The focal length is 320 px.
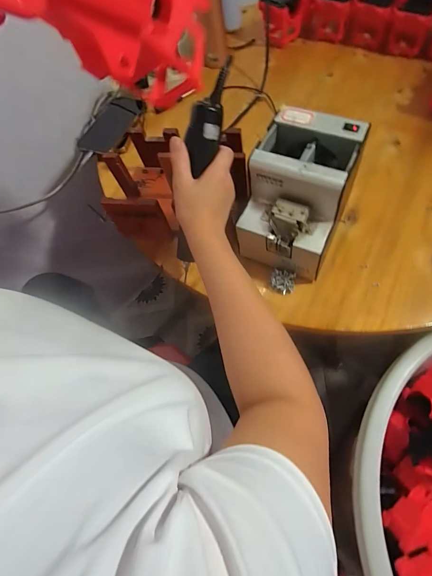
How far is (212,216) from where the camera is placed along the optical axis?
0.376m

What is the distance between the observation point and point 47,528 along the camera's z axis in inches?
4.98

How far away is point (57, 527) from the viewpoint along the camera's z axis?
0.127m

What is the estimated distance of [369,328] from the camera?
0.418 metres

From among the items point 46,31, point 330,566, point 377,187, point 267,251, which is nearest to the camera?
point 330,566

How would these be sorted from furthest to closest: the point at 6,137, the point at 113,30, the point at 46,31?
the point at 6,137, the point at 46,31, the point at 113,30

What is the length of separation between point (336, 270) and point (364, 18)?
63.9cm

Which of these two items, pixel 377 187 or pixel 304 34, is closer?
pixel 377 187

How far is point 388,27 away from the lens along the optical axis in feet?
2.106

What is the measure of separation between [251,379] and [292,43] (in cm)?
86.1

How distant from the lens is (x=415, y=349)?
1.539ft

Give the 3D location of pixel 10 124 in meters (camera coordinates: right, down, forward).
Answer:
(-0.417, -0.348, 0.722)

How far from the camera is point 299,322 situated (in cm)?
43.9

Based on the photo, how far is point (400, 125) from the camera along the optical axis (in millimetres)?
574

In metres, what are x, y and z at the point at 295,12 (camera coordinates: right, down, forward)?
(0.195, -0.639, 0.696)

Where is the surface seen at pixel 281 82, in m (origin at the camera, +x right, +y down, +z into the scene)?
(0.162, -0.471, 0.701)

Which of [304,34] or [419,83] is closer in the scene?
[419,83]

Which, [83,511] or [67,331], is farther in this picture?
[67,331]

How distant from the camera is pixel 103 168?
0.659 m

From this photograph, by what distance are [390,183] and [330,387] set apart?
852 mm

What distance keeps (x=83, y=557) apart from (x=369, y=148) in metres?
0.668

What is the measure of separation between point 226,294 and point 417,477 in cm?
57.4

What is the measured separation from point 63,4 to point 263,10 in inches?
29.09
